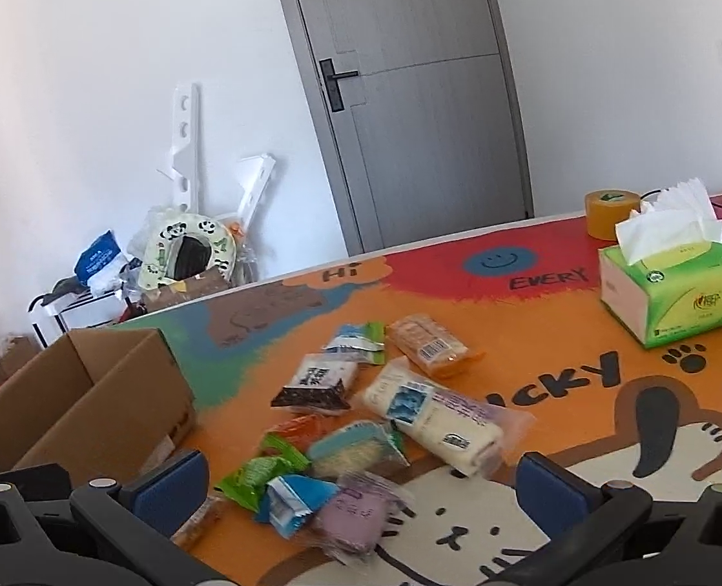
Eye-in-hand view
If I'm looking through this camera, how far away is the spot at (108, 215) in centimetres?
201.5 cm
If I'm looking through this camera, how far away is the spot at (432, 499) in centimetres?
28.1 cm
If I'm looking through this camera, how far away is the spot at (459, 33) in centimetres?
178.2 cm
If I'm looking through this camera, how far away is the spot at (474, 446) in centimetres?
28.1 cm
